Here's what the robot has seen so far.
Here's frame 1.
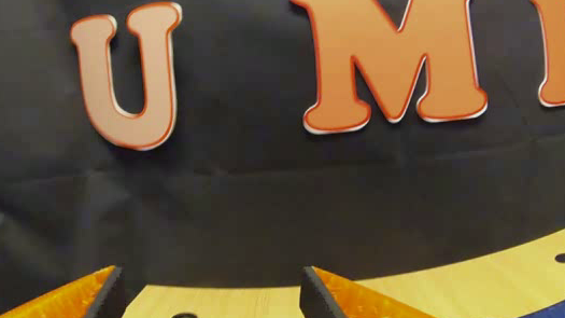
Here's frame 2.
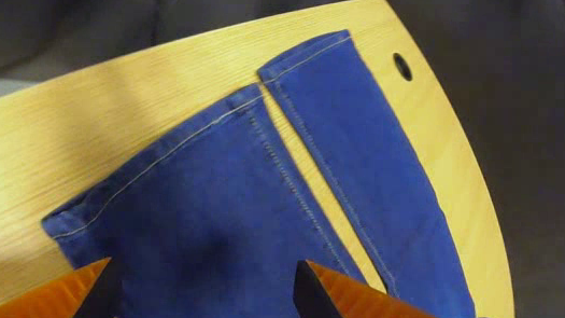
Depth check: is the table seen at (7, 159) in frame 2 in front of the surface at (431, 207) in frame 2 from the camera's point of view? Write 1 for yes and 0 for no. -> 1
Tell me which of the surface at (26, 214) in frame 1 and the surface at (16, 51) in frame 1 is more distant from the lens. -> Between the surface at (26, 214) in frame 1 and the surface at (16, 51) in frame 1, the object deeper in the scene is the surface at (26, 214) in frame 1.
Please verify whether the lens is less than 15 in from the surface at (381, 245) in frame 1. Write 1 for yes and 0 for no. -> 0
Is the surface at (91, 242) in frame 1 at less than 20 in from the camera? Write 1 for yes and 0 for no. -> 0
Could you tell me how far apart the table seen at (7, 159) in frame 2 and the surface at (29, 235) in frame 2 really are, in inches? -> Measured in 3D, the distance from the table seen at (7, 159) in frame 2 to the surface at (29, 235) in frame 2 is 2 in.
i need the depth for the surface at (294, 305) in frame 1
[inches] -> The depth at the surface at (294, 305) in frame 1 is 28 in.
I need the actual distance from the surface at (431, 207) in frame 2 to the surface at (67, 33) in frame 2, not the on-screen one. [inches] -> The distance of the surface at (431, 207) in frame 2 from the surface at (67, 33) in frame 2 is about 36 in.
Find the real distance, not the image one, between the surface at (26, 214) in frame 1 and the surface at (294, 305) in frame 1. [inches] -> Taking depth into account, the surface at (26, 214) in frame 1 and the surface at (294, 305) in frame 1 are 27 in apart.
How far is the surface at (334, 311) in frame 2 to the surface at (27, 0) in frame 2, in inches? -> Going straight from the surface at (334, 311) in frame 2 to the surface at (27, 0) in frame 2 covers 28 in.
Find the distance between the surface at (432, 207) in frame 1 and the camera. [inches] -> The camera sees the surface at (432, 207) in frame 1 at a depth of 26 in.
